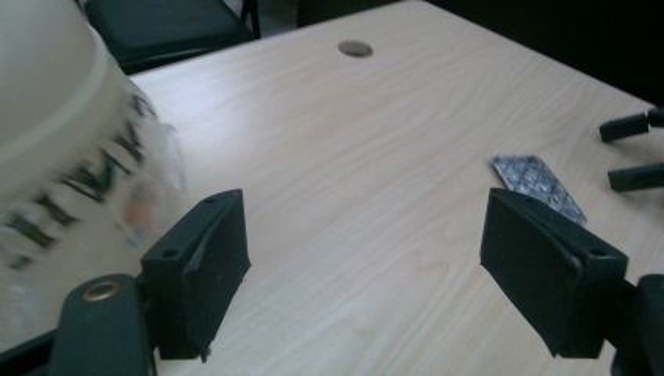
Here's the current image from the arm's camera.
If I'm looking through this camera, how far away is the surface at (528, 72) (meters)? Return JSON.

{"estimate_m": 0.476}

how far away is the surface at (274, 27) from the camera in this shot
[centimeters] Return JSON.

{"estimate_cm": 153.6}

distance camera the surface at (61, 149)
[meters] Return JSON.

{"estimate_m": 0.126}

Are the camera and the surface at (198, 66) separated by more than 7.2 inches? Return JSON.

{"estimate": true}

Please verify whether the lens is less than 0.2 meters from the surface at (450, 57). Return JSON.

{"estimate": false}

